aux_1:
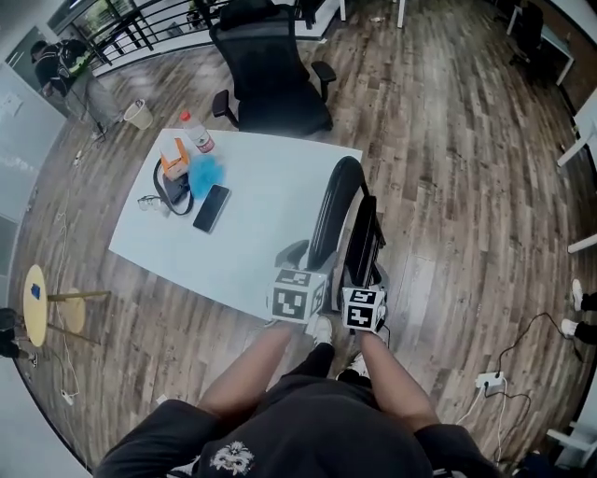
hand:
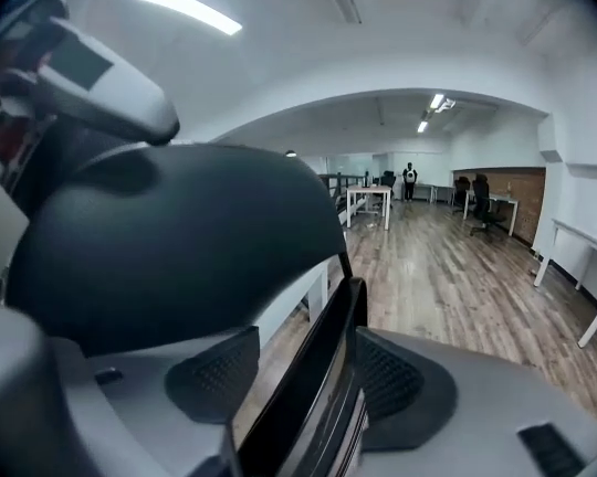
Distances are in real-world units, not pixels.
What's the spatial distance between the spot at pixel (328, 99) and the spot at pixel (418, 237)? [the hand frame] That's roughly 2.63 m.
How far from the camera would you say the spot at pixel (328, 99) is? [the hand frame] Its depth is about 2.12 m.
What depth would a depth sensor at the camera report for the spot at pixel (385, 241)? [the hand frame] I'd estimate 2.36 m.
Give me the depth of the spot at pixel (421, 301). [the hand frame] Estimated at 1.08 m.
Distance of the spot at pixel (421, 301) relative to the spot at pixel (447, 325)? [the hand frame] I get 0.28 m.
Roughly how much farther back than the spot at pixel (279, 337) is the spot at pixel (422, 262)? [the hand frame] 0.59 m.
